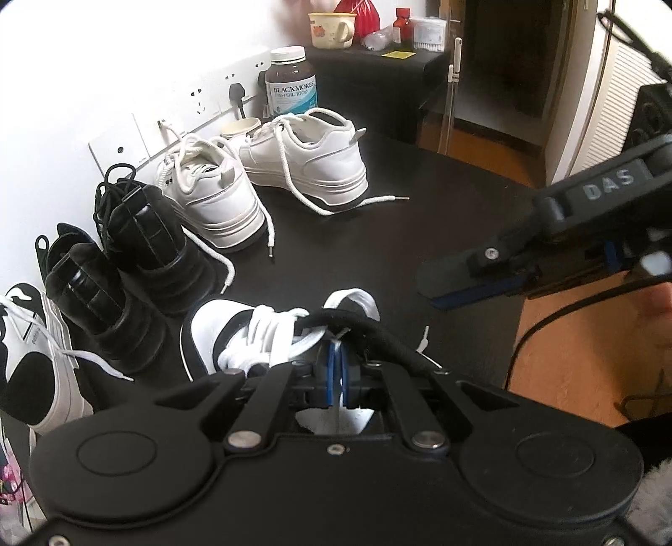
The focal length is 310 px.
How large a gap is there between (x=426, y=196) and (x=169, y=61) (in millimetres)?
490

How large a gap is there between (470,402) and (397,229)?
1.142 feet

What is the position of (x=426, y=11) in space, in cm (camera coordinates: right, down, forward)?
(45.2, -130.8, 111.1)

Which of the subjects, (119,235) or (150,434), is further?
(119,235)

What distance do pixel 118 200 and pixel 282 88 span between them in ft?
1.30

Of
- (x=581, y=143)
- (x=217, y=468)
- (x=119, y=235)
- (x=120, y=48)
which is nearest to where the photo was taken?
(x=217, y=468)

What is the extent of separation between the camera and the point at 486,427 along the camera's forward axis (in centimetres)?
5.9

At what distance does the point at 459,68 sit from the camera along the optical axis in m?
0.93

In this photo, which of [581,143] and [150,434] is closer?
[150,434]

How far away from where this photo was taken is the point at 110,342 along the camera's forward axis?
0.821 feet

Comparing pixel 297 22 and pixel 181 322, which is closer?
pixel 181 322

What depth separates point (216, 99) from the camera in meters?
0.51

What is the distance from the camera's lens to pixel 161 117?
1.410 feet

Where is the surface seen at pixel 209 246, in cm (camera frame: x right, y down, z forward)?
(-16.4, -3.5, 38.3)

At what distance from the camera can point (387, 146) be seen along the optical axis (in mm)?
535

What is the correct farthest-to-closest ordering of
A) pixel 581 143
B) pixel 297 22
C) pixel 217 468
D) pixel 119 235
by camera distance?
pixel 581 143
pixel 297 22
pixel 119 235
pixel 217 468

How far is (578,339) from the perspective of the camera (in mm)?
1017

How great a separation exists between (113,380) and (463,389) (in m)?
0.36

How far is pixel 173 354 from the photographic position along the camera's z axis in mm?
300

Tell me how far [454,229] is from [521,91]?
3.03 meters

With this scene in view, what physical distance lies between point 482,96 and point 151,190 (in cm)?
312.0

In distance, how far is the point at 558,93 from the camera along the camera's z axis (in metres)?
1.56

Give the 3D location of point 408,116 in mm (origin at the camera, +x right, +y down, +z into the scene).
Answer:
(141, -305, 546)
